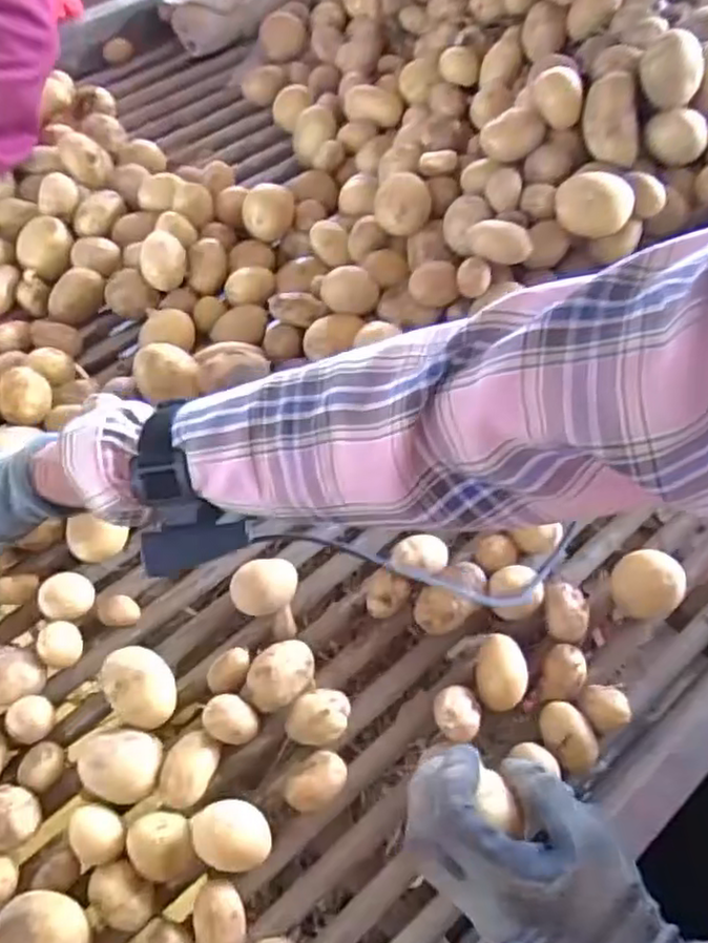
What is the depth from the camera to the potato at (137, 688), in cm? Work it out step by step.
Opposite edges: (139, 646), (139, 729)
True size parallel to the image plane ~ 5.7 cm
Apparent size = 729 - 646 = 83 px
Focal length ~ 710 px
Depth = focal length * true size / apparent size = 710 * 5.7 / 83 = 48.8 cm
